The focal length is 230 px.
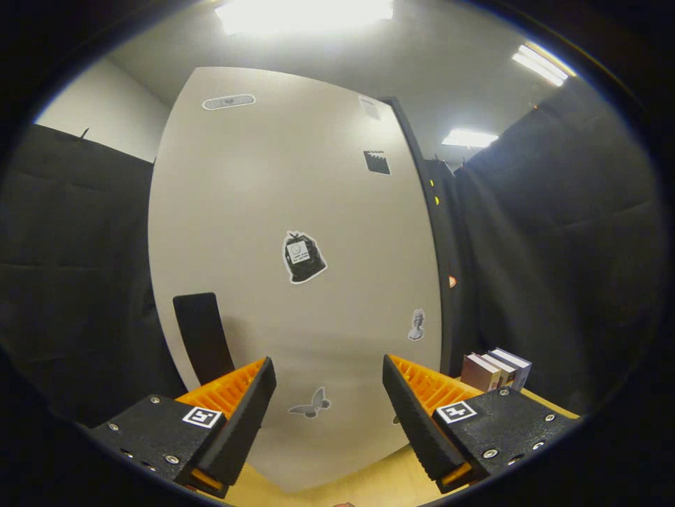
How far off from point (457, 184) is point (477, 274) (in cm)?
78.3

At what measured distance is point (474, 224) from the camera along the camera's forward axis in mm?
1291

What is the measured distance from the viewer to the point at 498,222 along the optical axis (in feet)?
3.508

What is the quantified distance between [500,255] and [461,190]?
0.650m

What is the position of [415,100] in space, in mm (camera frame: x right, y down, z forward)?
(748, -1676, 1628)

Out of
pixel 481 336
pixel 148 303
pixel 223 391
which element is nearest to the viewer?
pixel 223 391

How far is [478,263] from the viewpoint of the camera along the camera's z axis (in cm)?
122.5

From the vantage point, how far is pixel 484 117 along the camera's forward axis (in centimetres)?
165.9

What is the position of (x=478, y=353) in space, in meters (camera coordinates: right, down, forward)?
(0.902, 0.707, 1.130)

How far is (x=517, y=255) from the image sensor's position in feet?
3.018

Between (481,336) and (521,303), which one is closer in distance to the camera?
(521,303)

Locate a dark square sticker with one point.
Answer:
[377, 163]

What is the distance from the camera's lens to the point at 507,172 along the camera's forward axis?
0.921 meters

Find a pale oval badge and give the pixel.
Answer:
[228, 102]

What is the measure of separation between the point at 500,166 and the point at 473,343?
1214 millimetres

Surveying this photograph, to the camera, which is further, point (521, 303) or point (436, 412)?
point (521, 303)

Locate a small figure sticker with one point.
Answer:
(416,325)

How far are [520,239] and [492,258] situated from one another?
10.03 inches

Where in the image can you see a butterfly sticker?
(311,409)

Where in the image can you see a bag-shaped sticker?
(303,257)

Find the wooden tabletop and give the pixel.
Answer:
(365, 486)

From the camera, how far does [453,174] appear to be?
60.23 inches

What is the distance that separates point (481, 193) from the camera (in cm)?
121.1
